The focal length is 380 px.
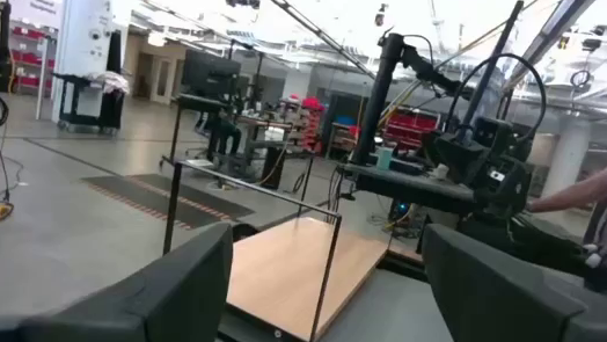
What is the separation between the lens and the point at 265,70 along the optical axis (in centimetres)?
448.3

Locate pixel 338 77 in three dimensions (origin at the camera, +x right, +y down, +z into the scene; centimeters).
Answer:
(40.6, -108.2, 435.0)

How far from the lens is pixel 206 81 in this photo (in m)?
3.53

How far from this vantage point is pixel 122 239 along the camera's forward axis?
2.07m

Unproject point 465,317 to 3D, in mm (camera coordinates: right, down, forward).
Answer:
(37, 33, 85)

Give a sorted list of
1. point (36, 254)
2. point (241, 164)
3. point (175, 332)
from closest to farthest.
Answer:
point (175, 332) → point (36, 254) → point (241, 164)

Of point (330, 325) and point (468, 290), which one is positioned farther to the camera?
point (330, 325)

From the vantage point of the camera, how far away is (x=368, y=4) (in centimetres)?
410.1

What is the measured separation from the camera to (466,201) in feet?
2.35

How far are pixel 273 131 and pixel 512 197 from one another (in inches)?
116.89

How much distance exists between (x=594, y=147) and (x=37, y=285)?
4470 mm

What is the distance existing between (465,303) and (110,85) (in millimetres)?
4485

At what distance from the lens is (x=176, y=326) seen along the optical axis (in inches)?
2.68

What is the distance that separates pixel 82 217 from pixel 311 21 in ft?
10.28

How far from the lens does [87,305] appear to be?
59 mm

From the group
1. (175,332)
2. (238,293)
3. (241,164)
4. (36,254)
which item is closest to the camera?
(175,332)

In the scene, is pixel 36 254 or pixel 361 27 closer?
pixel 36 254

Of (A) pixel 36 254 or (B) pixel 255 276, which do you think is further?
(A) pixel 36 254

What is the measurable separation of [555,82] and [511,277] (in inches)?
176.47

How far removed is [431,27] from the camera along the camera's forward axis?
4.09 metres

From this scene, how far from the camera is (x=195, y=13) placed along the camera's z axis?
14.617ft

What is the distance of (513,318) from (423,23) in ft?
14.88

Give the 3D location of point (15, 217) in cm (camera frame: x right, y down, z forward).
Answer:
(-162.4, 26.1, 205.8)
